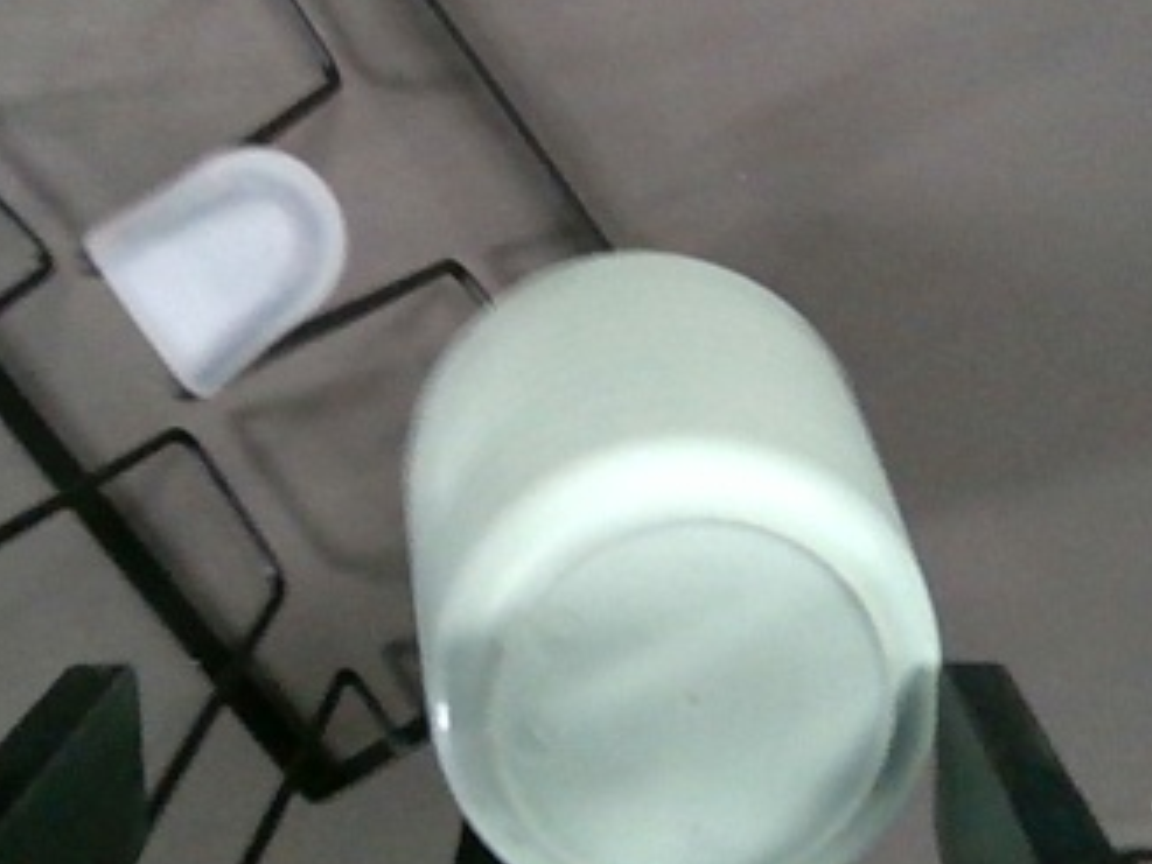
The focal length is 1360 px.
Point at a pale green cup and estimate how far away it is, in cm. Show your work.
Pixel: (670, 592)
Edges: (415, 621), (915, 559)
Apparent size = sqrt((915 - 415)**2 + (621 - 559)**2) = 504 px
True size ~ 5.4 cm
Distance from the camera = focal length * true size / apparent size = 1360 * 5.4 / 504 = 14.6 cm
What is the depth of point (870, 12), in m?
0.288
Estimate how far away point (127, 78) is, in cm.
29.3
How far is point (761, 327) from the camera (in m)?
0.196
